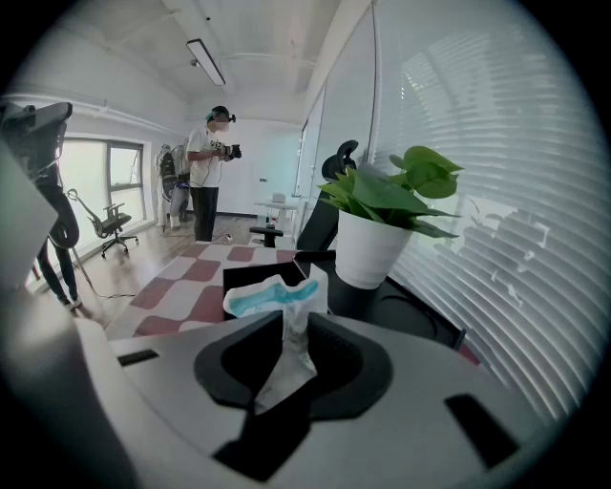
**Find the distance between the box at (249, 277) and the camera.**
Depth: 216 millimetres.

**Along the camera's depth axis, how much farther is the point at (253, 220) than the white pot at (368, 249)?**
by 3347 millimetres

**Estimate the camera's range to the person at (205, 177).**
About 1199 millimetres from the camera.

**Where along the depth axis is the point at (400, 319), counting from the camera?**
That's 148 millimetres.

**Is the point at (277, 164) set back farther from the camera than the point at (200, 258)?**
yep

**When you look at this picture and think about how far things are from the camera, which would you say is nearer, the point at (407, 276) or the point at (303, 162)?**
That's the point at (407, 276).

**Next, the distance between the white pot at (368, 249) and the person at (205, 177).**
It comes to 1590 millimetres.

